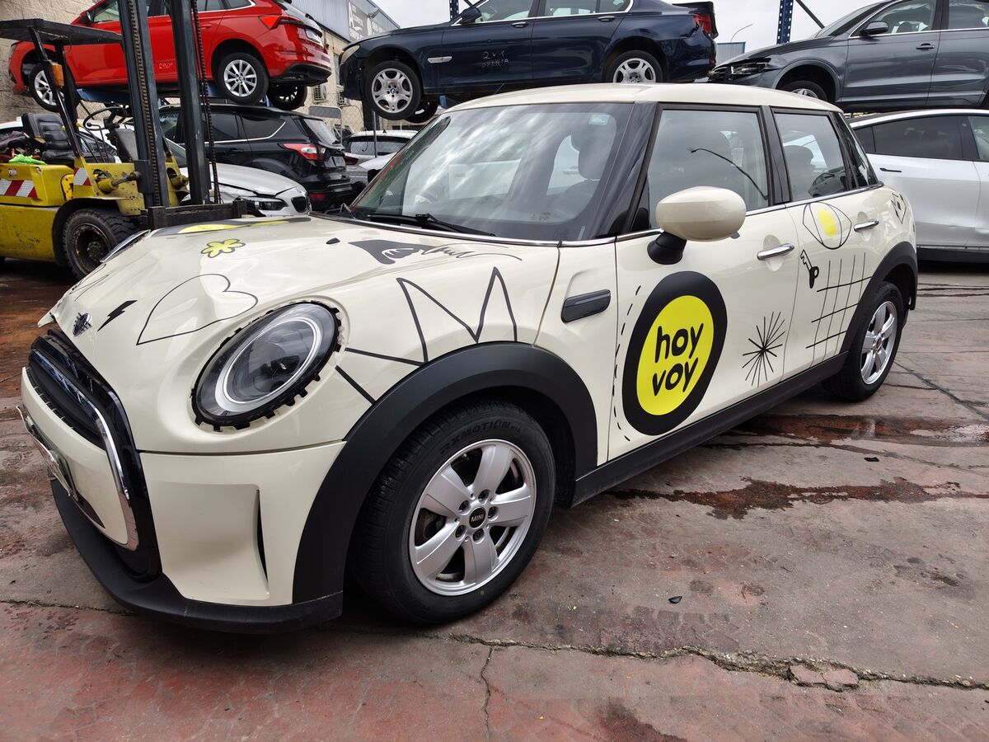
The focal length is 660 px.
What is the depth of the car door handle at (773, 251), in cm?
230.8
